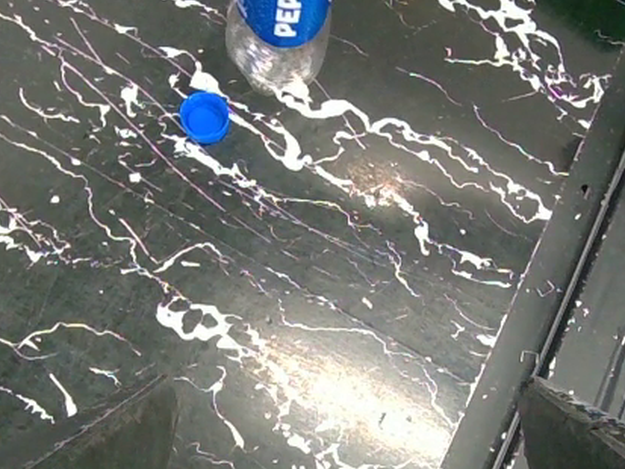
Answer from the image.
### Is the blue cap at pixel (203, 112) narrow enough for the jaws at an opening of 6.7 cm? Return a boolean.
True

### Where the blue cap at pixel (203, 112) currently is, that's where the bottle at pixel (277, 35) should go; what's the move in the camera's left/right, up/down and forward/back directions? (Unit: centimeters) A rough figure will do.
left 6, down 2, forward 6

